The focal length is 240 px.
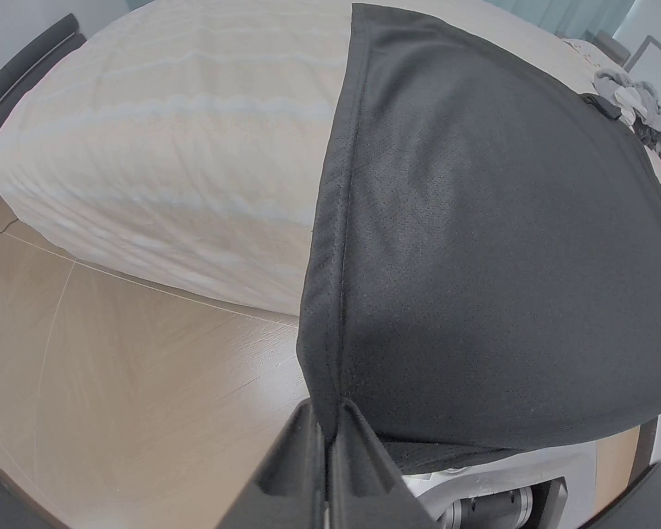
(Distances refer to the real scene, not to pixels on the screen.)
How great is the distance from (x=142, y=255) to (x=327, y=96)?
0.27 metres

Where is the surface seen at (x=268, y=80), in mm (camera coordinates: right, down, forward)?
(-45, -137, 151)

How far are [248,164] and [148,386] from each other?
0.57 metres

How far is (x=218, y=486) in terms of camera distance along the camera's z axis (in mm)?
384

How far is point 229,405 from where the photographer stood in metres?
0.43

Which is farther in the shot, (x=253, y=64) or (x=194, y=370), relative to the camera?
(x=194, y=370)

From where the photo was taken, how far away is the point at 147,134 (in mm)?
135

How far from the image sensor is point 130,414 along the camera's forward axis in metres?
0.39

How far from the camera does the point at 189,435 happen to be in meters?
0.39

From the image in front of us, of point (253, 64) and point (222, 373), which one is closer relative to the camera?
point (253, 64)

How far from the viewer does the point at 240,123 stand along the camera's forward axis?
0.14m

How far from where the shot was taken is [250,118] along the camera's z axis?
13.7 centimetres

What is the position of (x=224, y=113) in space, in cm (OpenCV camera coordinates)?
(-6.9, -10.1, 13.7)

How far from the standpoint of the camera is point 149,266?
0.28 metres

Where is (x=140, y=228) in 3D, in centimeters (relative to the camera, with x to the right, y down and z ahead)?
(-18.5, -3.7, 19.6)

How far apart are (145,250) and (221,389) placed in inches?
13.46

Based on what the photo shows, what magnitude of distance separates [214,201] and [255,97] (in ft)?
0.25

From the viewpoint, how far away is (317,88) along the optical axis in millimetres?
149

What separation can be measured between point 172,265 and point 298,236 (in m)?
0.20

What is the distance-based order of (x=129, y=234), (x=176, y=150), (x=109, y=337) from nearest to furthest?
(x=176, y=150) → (x=129, y=234) → (x=109, y=337)

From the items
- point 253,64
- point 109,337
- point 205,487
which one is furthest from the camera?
point 109,337

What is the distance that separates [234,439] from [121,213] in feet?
1.53

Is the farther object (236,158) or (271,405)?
(271,405)
